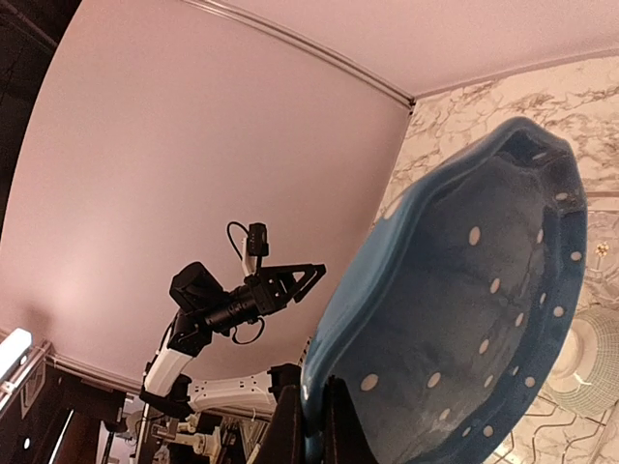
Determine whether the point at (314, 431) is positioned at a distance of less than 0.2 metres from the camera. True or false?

True

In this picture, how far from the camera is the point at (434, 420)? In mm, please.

140

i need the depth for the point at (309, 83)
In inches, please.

31.7

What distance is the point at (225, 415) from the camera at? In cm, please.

87.8

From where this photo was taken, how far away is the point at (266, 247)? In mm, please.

539

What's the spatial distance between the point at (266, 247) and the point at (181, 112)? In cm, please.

43.1

